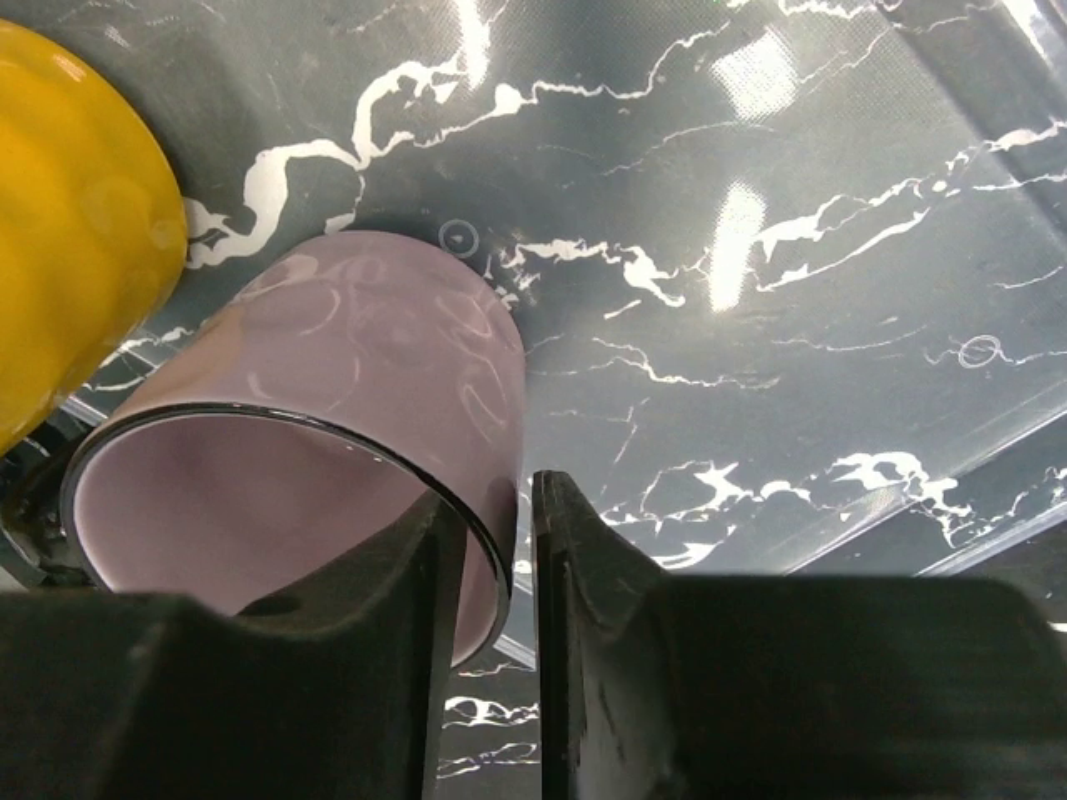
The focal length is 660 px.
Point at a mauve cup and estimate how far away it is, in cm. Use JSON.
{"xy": [334, 384], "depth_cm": 12.1}
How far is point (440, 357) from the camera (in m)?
0.143
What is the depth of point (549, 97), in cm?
15.6
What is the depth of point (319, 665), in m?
0.046
